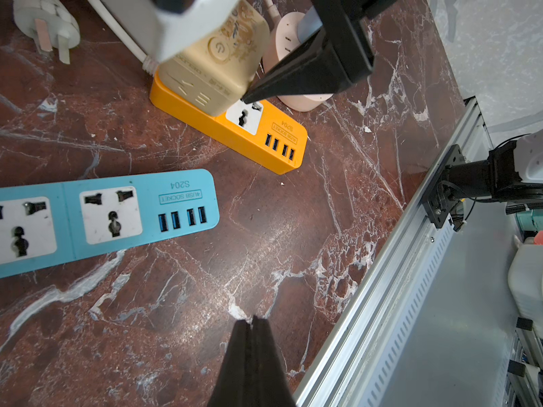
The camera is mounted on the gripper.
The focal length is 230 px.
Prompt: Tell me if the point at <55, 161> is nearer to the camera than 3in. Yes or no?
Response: no

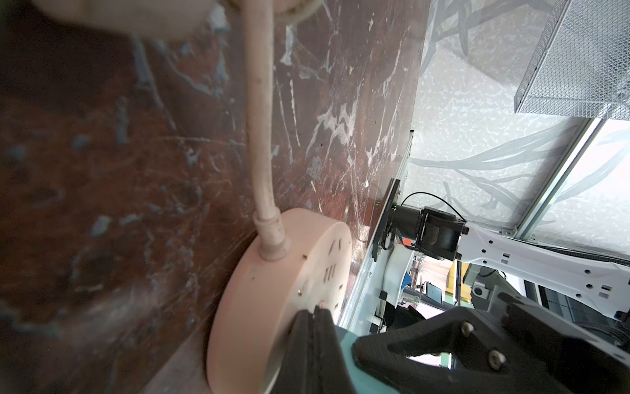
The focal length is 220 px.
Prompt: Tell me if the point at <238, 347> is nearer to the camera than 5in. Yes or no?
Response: yes

